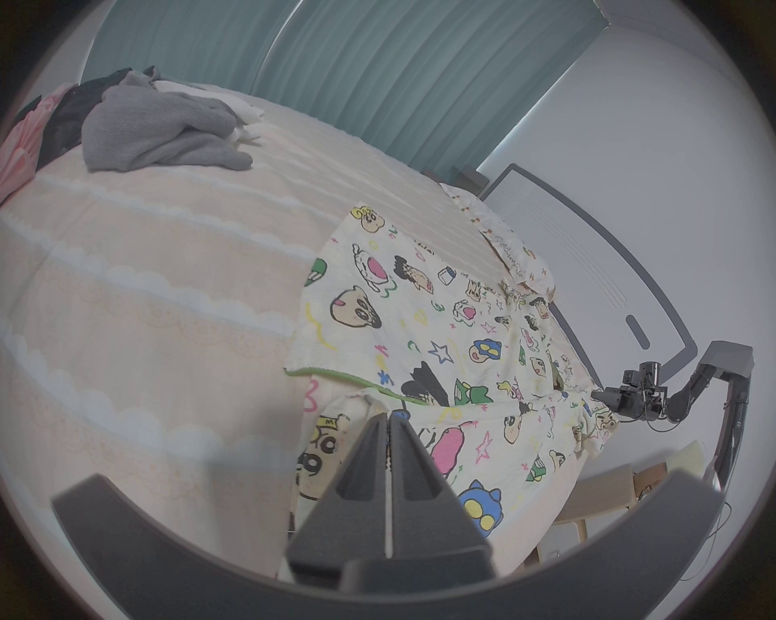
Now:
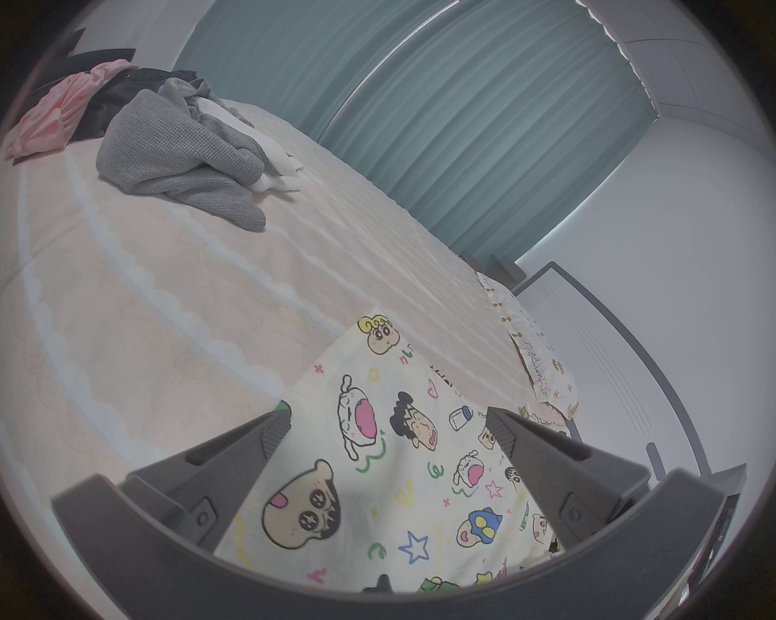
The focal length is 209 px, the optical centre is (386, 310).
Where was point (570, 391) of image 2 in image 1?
[545, 275]
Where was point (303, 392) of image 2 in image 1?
[329, 253]
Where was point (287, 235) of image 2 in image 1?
[271, 168]
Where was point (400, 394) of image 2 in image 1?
[396, 257]
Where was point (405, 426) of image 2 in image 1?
[406, 274]
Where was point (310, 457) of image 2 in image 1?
[348, 285]
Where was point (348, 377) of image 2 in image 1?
[356, 245]
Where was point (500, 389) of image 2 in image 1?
[478, 267]
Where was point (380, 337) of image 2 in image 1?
[369, 221]
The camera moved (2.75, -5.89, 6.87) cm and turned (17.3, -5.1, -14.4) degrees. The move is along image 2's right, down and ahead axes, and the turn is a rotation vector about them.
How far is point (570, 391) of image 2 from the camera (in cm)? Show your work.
In image 1: (545, 275)
Lens distortion: too large to triangulate
Depth ≈ 59.8 cm
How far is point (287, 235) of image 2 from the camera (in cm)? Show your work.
In image 1: (271, 168)
Lens distortion: too large to triangulate
Depth ≈ 23.4 cm
